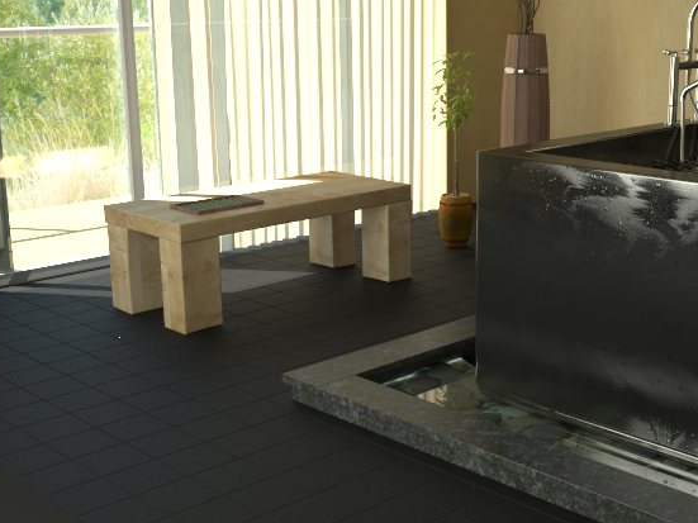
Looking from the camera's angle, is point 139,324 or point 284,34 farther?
point 284,34

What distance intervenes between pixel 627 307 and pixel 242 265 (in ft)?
8.17

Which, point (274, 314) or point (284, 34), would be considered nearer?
point (274, 314)

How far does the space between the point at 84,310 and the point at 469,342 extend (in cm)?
157

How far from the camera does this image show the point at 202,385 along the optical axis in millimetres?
3546

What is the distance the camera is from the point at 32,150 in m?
4.77

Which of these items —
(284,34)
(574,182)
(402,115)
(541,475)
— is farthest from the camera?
(402,115)

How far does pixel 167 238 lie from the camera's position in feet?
13.2

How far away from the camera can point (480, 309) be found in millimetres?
3263

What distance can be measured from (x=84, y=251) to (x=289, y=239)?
100 centimetres

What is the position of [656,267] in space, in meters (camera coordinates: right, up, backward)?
(0.77, -0.02, -2.77)

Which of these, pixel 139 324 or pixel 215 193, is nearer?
pixel 139 324

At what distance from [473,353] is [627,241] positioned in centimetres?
102

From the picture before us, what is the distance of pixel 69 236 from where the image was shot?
4.95 m

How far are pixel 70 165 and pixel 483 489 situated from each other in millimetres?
2790

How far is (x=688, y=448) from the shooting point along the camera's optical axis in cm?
279

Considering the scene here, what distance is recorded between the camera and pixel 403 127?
19.1 feet

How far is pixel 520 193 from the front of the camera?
307 cm

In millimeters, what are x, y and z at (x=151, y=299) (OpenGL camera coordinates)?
(-748, -145, -4372)

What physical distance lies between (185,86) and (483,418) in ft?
7.93

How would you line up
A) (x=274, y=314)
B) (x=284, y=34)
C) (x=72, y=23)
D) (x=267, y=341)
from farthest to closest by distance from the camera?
1. (x=284, y=34)
2. (x=72, y=23)
3. (x=274, y=314)
4. (x=267, y=341)

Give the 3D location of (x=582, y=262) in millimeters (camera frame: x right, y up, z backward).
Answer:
(619, -3, -2946)

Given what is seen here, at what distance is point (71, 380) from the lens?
3629 mm
